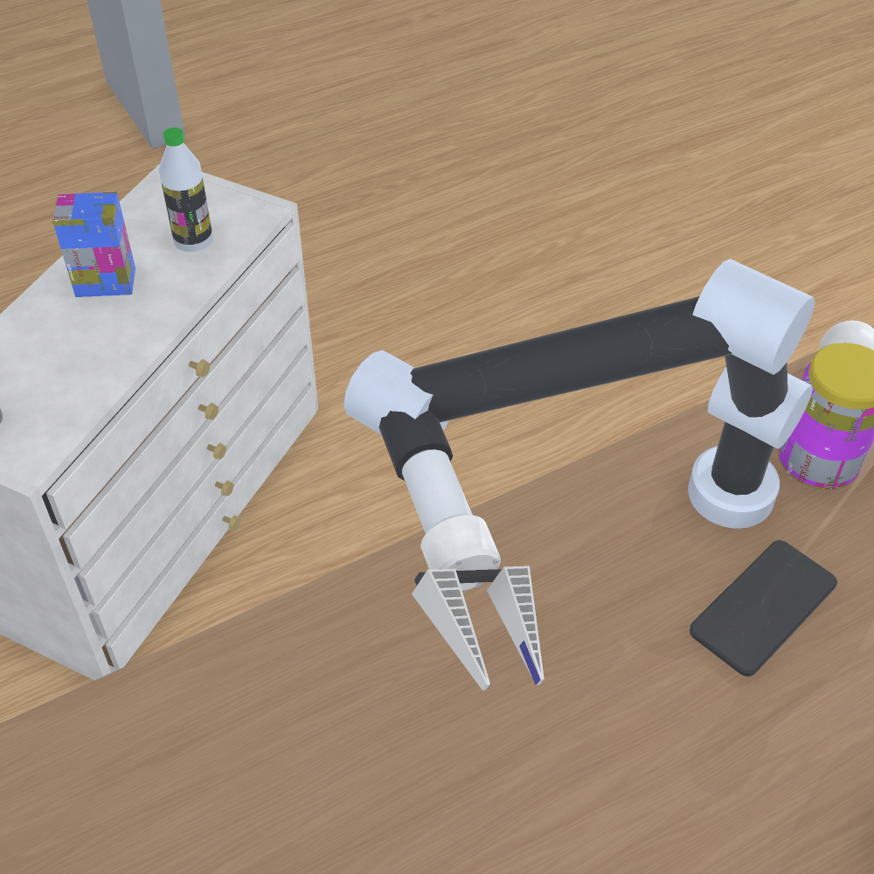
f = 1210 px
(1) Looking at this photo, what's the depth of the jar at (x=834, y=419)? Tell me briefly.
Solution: Its depth is about 116.9 cm.
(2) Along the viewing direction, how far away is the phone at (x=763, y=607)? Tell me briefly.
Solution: 115.0 cm or so.
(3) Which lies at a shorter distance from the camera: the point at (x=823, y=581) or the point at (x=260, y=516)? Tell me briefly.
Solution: The point at (x=823, y=581) is closest.
